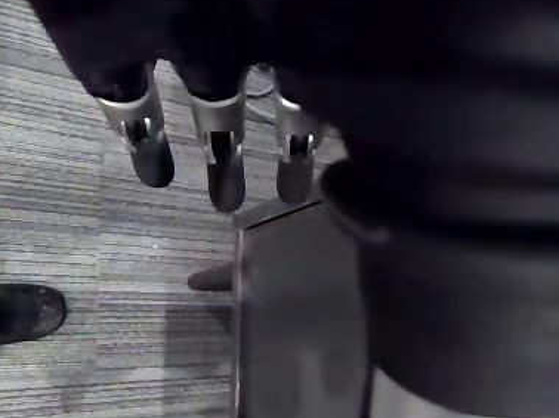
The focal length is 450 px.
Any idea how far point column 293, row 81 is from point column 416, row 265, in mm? around 42 mm
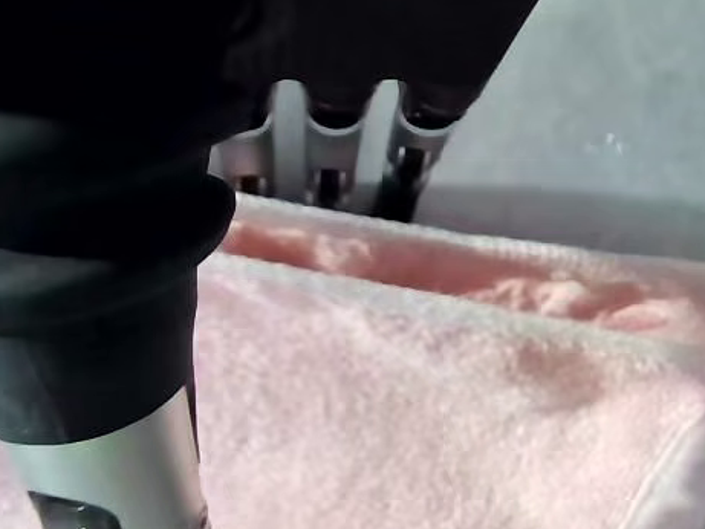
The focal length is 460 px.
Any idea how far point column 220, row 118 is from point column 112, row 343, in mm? around 35 mm
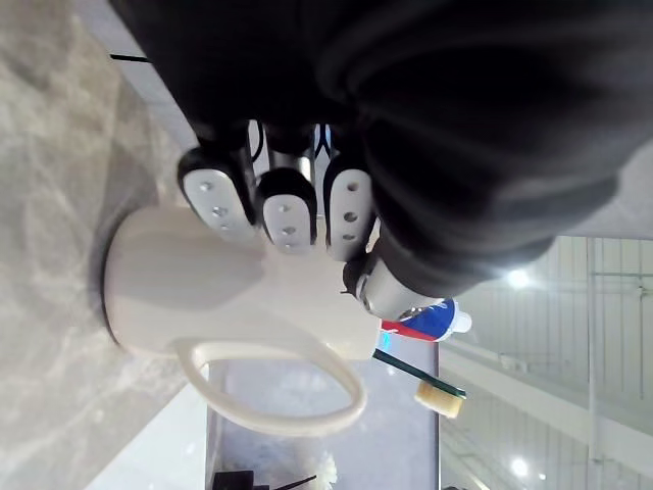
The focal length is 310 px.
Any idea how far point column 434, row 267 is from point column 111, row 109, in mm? around 149 mm
